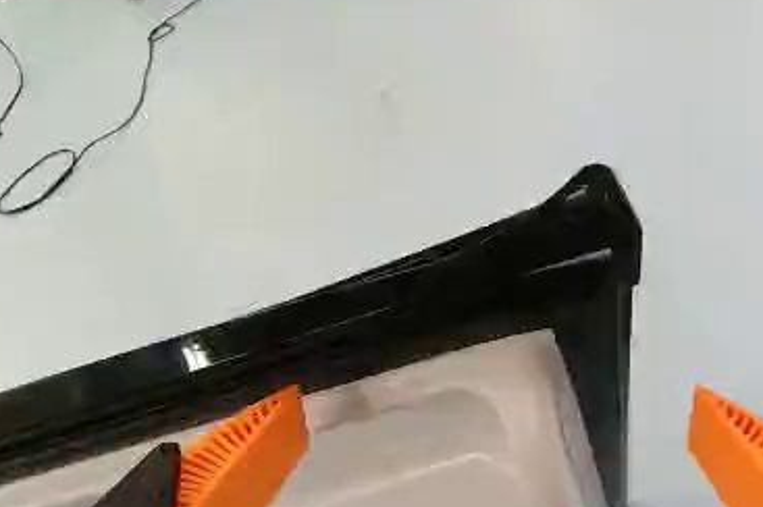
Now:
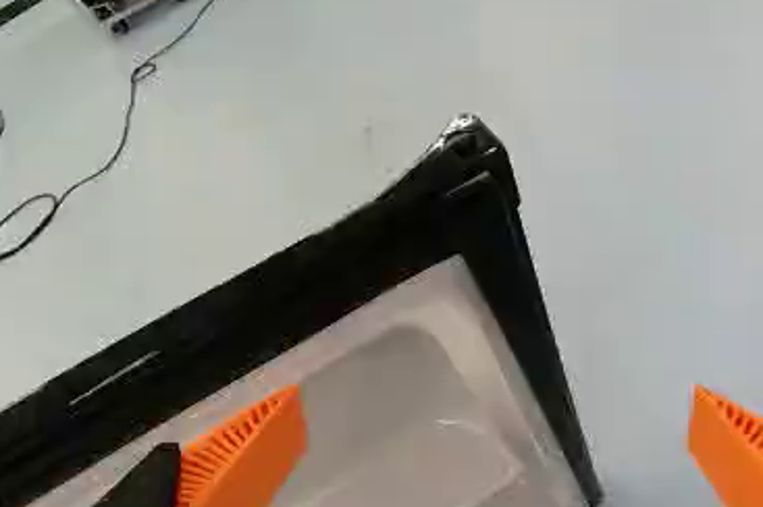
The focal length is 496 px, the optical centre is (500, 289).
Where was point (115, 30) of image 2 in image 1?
out of view
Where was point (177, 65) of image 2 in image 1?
[195, 26]
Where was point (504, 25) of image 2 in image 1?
out of view
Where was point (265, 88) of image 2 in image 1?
[281, 50]
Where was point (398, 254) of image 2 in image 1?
moved
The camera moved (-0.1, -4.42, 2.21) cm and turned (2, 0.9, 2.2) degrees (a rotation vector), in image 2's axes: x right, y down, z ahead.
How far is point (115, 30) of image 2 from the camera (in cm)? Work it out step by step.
Match in image 1: out of view, so can't triangulate
Depth ≈ 243.5 cm
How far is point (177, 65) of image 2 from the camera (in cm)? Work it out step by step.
Match in image 1: (195, 26)
Lens distortion: small
Corrected for the turn = (195, 26) rotated by (-2, -0.9, -2.2) degrees = (180, 57)
Shift in y = 57 − 65 = -8 px, too small to triangulate
Depth ≈ 208.2 cm
